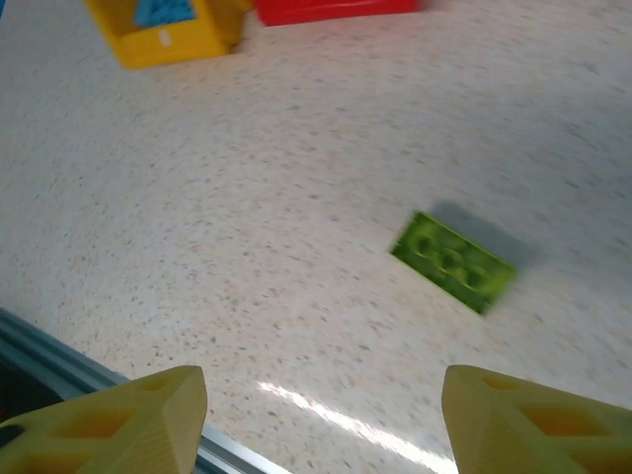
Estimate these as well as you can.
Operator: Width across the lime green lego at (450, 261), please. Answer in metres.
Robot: 0.029 metres
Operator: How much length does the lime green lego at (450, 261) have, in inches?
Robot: 2.4 inches
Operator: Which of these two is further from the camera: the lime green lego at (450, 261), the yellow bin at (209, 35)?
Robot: the yellow bin
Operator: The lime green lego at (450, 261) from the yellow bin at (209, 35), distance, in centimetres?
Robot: 25.1 centimetres
